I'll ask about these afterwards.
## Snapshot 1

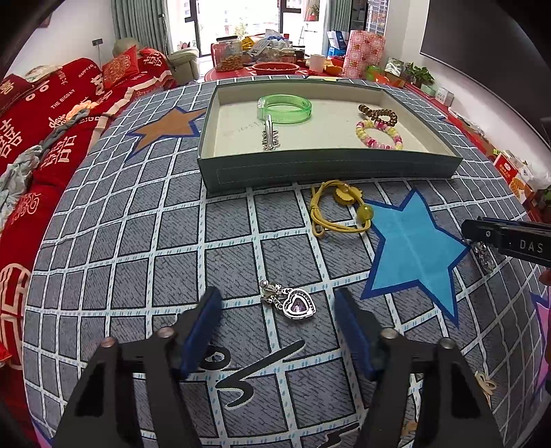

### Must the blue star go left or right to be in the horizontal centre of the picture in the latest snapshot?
left

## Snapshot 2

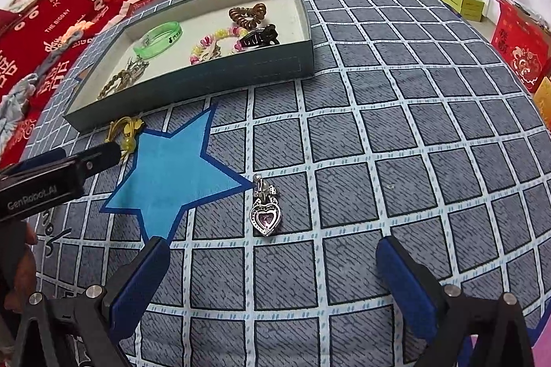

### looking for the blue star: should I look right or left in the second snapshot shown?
left

